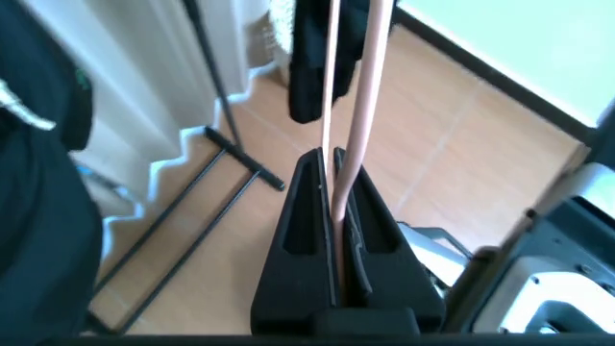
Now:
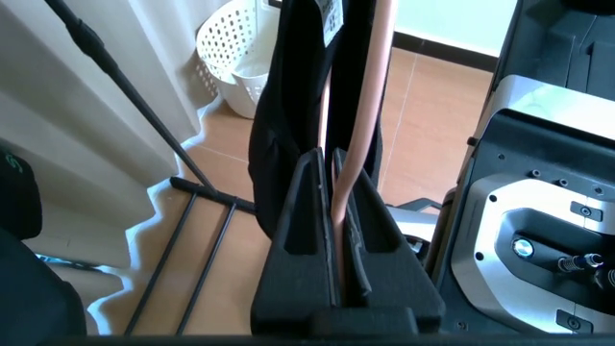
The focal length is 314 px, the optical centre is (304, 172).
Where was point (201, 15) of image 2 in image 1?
out of view
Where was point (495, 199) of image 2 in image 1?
[537, 282]
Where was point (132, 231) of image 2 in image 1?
[157, 165]
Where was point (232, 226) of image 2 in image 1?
[249, 191]
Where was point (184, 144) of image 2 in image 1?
[229, 98]
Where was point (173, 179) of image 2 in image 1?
[208, 128]
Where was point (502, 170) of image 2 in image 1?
[553, 254]
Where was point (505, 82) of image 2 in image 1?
[590, 168]
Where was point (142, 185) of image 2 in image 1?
[178, 125]
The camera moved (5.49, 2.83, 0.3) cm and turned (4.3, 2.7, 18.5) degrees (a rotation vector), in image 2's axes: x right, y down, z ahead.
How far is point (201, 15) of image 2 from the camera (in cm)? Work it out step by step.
Match in image 1: out of view, so can't triangulate
Depth ≈ 110.9 cm
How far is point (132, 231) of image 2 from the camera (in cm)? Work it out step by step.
Match in image 1: (157, 165)
Lens distortion: small
Corrected for the turn = (157, 165) rotated by (-4.3, -2.7, -18.5) degrees = (147, 239)
Parallax in x = 147 − 132 = 15 px
Pixels from centre = 147 − 304 = -157 px
Depth = (focal length × move right − pixels from centre × move ahead) ÷ parallax = (314 × 5.49 − (-157) × 0.3) ÷ 15 = (1723.86 − (-47.1)) ÷ 15 = 1770.96 ÷ 15 = 118.1 cm
